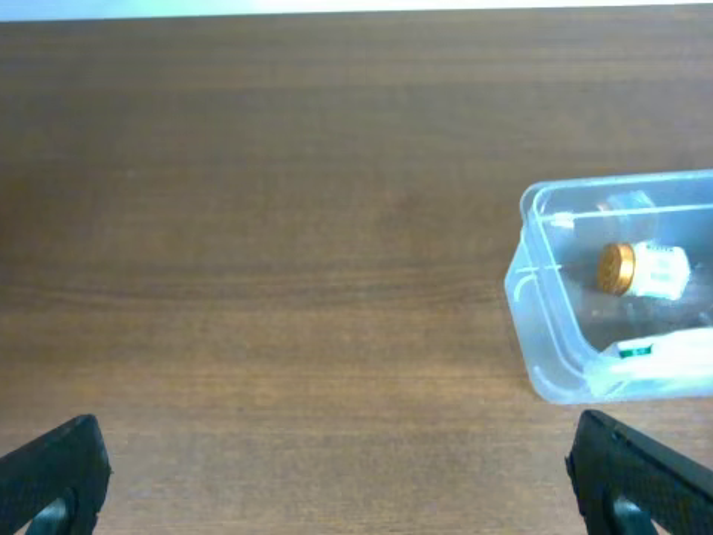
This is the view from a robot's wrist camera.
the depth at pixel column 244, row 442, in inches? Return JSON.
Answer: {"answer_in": 13.0}
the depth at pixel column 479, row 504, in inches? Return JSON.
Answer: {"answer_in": 12.2}
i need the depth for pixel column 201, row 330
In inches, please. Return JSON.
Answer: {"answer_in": 14.7}
